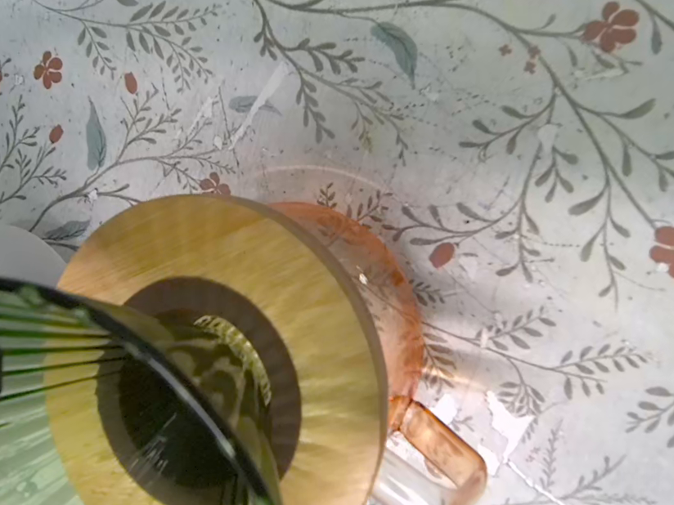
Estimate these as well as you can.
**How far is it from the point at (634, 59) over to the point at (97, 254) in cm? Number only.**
18.6

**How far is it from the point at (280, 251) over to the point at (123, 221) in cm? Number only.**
4.5

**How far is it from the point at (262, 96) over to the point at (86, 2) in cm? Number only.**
10.0

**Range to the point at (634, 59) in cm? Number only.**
19.7

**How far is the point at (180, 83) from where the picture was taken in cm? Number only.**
24.1

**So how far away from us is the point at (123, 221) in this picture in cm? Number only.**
14.5

